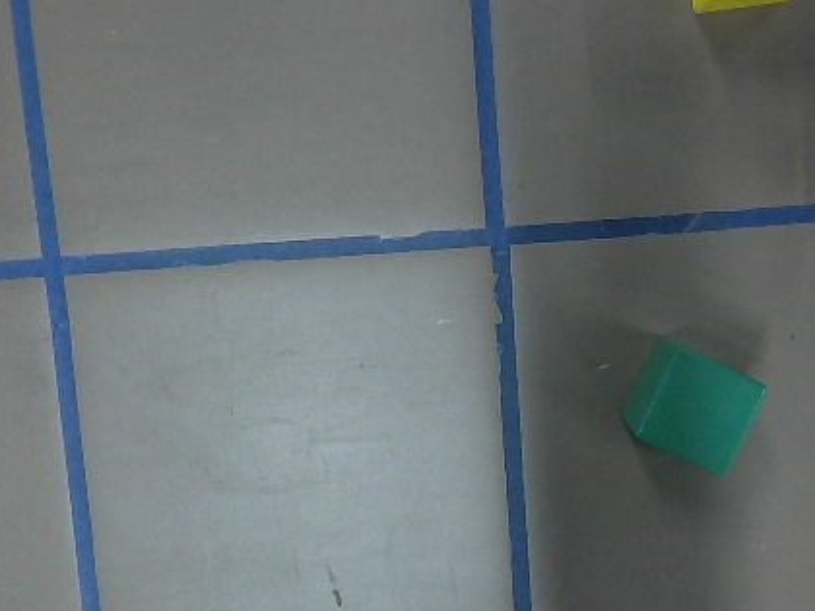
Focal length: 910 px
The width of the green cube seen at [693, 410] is 5.8 cm.
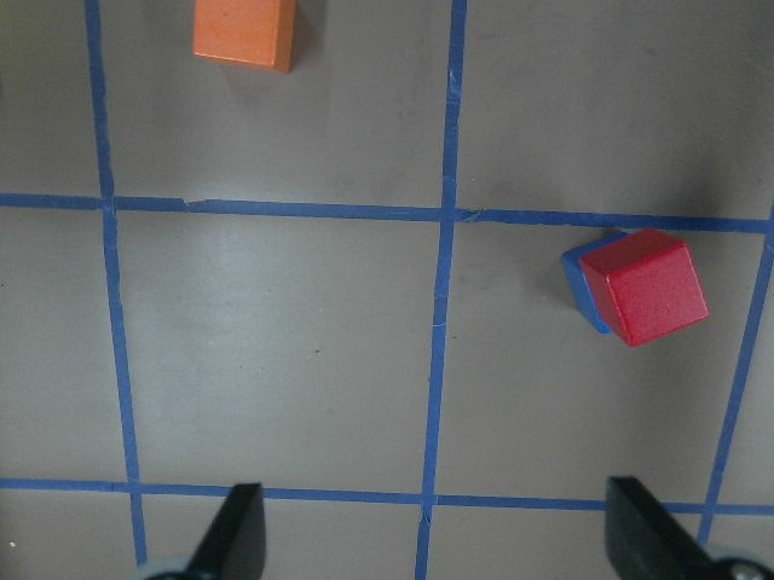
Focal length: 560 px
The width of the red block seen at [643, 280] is 5.9 cm.
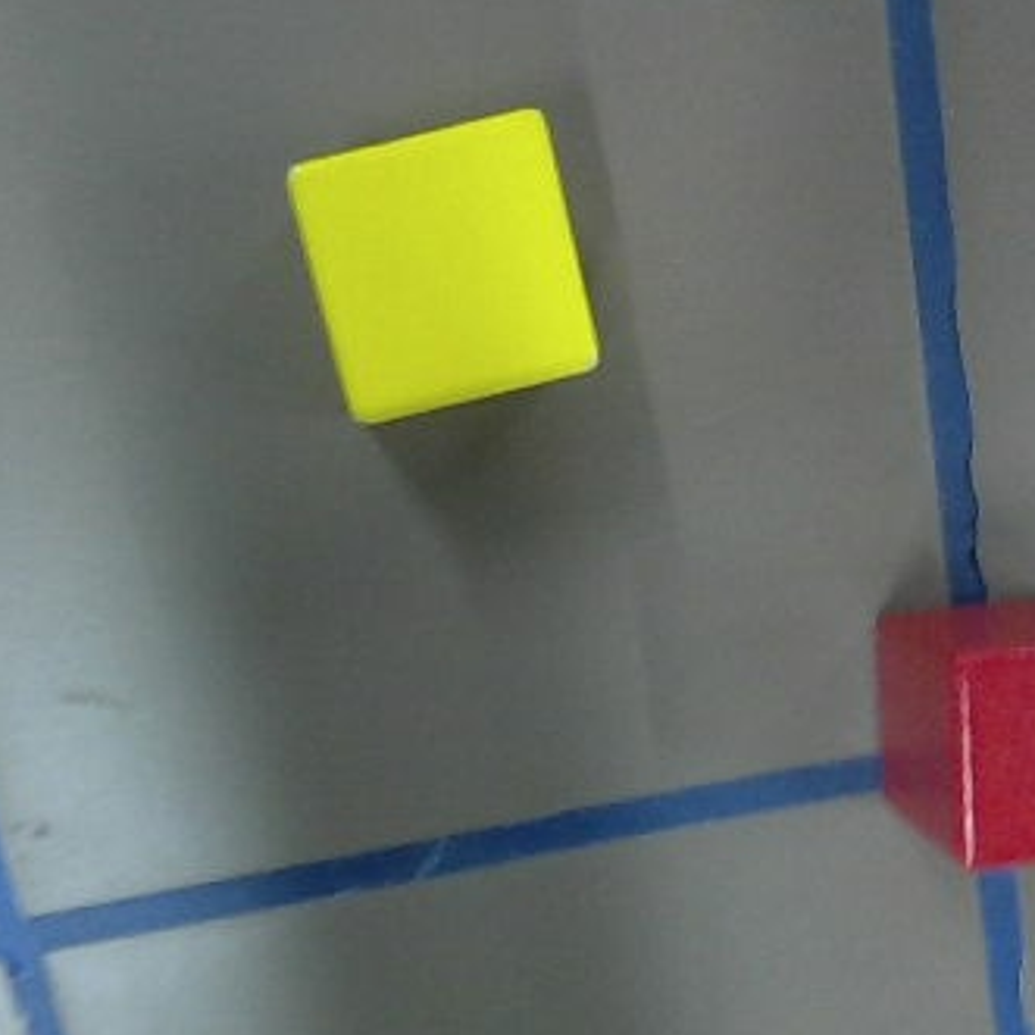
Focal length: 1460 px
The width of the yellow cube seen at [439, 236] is 4.8 cm.
